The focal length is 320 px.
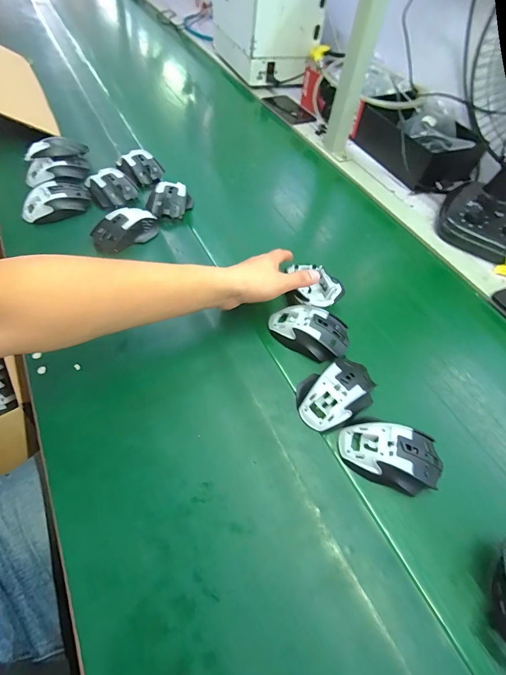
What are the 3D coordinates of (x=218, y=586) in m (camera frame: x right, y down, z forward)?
(-0.034, 0.242, 0.316)

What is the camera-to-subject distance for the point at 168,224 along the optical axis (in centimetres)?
58.8

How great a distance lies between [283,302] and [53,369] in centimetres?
34.6

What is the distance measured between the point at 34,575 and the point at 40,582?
0.038 ft

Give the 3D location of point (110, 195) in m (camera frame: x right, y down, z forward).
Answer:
(-0.259, -0.258, 0.589)

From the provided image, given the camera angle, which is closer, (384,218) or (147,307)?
(147,307)

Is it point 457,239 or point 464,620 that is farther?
point 457,239

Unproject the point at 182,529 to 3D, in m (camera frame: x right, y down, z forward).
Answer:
(-0.074, 0.201, 0.339)

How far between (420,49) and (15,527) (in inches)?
44.41

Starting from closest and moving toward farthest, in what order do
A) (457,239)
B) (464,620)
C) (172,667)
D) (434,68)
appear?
(172,667)
(464,620)
(457,239)
(434,68)

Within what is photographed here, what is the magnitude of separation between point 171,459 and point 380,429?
9.82 inches

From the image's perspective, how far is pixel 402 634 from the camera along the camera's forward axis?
0.983 ft

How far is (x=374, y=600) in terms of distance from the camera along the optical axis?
31.4 cm

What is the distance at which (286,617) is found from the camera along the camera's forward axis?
0.31 meters

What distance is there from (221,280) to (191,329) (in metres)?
0.10

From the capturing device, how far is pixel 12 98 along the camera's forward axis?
32.66 inches

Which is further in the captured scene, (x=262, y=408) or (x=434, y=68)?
(x=434, y=68)

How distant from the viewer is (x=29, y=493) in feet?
1.33

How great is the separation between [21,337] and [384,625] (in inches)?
16.88

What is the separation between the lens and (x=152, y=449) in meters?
0.39

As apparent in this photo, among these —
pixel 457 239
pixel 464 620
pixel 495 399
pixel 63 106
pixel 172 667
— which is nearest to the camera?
pixel 172 667

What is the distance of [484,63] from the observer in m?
0.48

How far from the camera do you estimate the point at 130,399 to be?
0.42 metres
